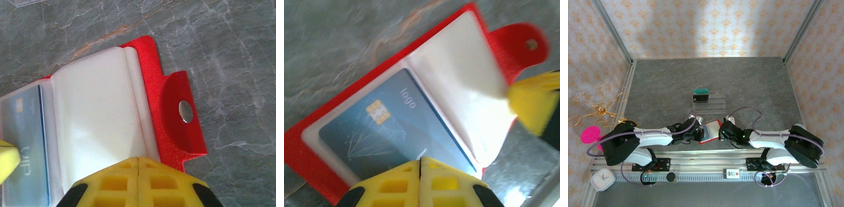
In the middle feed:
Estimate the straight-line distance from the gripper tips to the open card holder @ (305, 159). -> Approximately 5.6cm.
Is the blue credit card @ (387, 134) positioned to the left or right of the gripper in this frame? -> Left.
